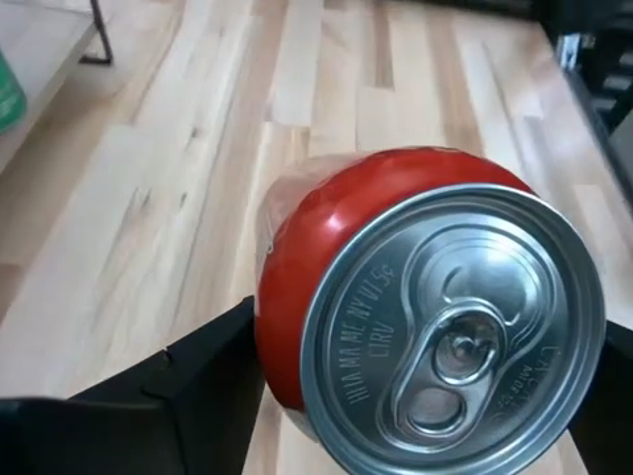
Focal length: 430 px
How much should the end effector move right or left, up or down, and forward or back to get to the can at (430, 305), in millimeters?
1 mm to the right, then 21 mm up, then 34 mm back
